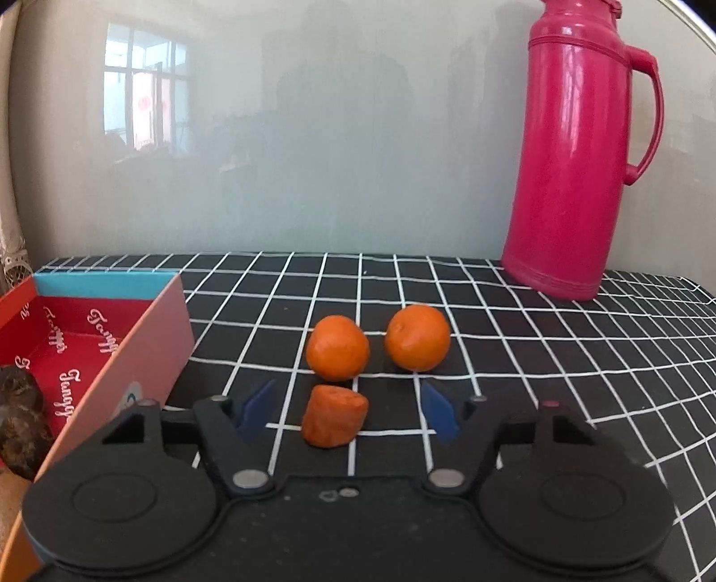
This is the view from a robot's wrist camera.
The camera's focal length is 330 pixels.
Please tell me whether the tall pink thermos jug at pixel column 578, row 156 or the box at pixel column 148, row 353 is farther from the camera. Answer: tall pink thermos jug
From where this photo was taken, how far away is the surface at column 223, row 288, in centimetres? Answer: 30.5
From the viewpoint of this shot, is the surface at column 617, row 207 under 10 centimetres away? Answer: No
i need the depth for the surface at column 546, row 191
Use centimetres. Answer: 28.9
